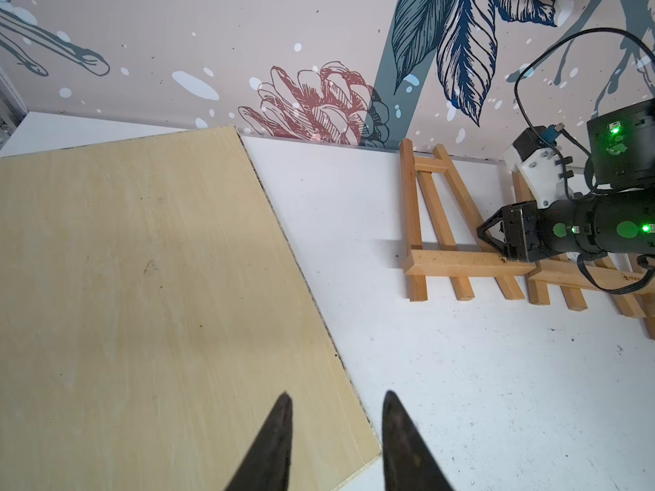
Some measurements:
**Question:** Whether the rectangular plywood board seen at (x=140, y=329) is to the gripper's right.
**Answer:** No.

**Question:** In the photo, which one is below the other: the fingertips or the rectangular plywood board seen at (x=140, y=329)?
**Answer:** The fingertips.

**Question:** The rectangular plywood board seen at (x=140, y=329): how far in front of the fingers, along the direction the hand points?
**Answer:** About 14.7 cm.

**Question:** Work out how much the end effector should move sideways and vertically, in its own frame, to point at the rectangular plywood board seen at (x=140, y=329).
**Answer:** Left by 18.9 cm, down by 10.4 cm.

